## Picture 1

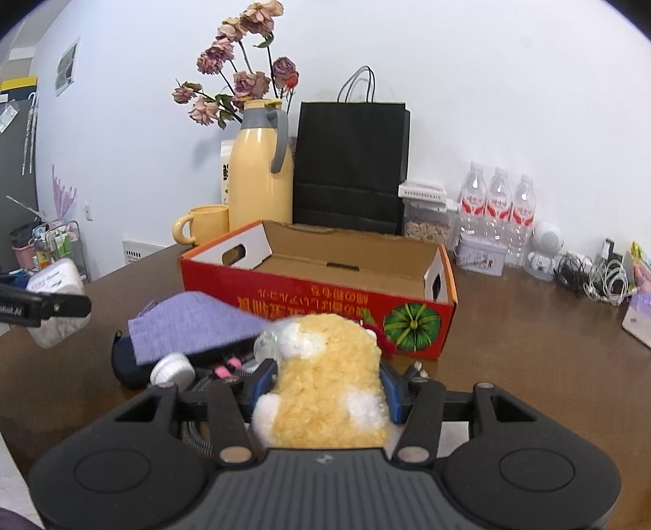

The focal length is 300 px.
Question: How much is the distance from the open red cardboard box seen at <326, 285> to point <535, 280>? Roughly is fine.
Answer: roughly 21 in

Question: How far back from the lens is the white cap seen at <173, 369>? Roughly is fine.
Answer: roughly 8 in

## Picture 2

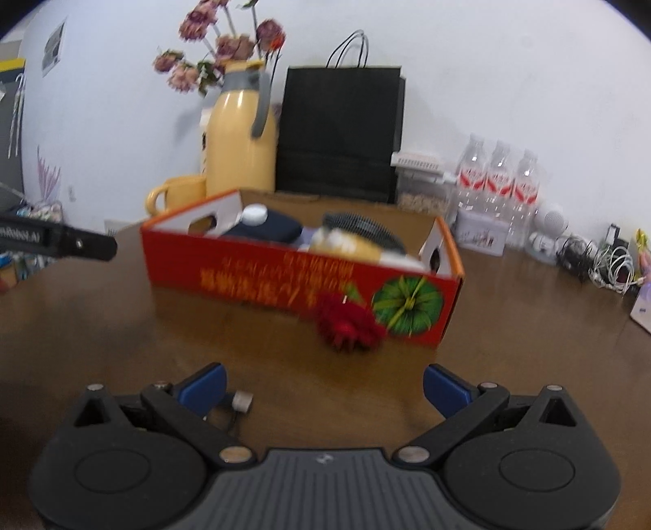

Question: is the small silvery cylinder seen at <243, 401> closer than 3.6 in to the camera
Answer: no

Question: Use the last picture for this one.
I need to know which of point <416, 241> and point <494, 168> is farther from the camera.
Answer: point <494, 168>

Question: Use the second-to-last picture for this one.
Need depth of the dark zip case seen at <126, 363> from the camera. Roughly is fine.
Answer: roughly 9 in

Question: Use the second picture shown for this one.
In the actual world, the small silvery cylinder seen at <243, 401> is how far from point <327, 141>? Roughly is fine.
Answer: roughly 21 in

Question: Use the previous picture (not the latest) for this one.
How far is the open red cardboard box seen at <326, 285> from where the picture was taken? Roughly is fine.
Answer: roughly 12 in

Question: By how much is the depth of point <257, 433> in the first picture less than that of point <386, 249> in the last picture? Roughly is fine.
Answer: 7 in

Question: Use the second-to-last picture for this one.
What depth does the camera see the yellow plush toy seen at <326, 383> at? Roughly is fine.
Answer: roughly 4 in

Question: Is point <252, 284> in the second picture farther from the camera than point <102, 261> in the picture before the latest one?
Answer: no

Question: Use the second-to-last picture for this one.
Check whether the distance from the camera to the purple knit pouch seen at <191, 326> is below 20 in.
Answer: yes

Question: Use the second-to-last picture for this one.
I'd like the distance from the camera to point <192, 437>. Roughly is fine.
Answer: roughly 7 in

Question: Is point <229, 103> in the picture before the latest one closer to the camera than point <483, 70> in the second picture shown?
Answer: no

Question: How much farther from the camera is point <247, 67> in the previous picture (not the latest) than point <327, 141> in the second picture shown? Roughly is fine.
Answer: 5 in

